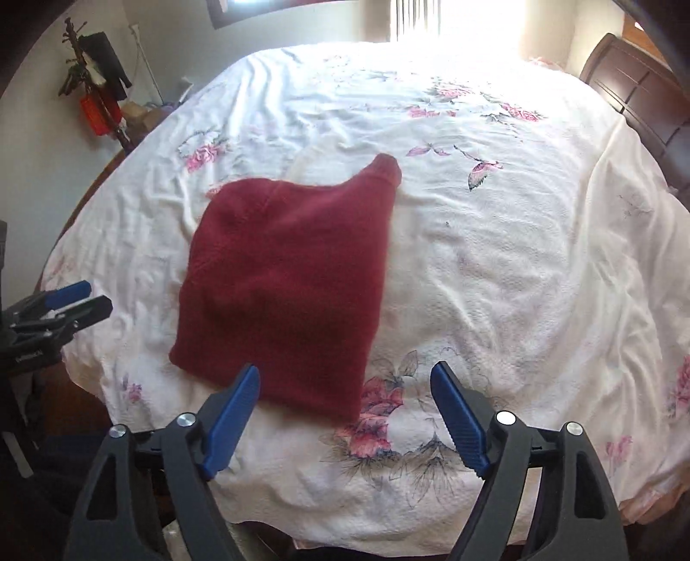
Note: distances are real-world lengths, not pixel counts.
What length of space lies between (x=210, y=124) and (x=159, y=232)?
0.49m

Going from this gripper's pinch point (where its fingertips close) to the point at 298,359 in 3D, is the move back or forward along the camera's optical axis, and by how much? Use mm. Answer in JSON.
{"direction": "forward", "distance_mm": 127}

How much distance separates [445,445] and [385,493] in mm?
79

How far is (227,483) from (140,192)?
0.66 metres

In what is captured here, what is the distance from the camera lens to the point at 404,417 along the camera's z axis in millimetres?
249

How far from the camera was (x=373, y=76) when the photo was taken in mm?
684

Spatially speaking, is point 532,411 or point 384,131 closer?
point 532,411

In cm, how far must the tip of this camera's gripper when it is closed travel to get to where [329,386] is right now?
12.9

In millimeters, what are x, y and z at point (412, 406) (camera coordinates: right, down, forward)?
(71, 118, 254)

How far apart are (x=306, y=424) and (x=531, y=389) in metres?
0.26

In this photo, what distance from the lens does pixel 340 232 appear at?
0.29m

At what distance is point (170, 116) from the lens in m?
0.77

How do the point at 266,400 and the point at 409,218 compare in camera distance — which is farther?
the point at 409,218

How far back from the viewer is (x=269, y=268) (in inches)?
11.12

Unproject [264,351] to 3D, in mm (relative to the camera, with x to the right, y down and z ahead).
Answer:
(-85, 60, 263)

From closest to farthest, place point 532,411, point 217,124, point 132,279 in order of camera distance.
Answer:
1. point 532,411
2. point 132,279
3. point 217,124

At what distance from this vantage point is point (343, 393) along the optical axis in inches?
9.50

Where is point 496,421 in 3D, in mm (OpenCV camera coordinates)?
(50, 42, 69)

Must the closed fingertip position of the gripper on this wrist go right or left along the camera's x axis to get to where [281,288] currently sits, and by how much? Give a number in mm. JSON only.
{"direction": "left", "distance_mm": 68}

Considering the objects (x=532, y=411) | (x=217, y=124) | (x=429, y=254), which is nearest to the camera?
(x=532, y=411)

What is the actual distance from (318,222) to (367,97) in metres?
0.58

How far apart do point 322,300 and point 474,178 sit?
13.16 inches

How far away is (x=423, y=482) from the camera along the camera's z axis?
208 mm

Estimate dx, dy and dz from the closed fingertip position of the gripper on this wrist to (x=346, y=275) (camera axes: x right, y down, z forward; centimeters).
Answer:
(0.0, -5.5, 13.7)

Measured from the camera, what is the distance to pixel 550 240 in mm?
310

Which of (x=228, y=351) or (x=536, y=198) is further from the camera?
(x=536, y=198)

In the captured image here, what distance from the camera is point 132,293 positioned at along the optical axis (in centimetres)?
35.0
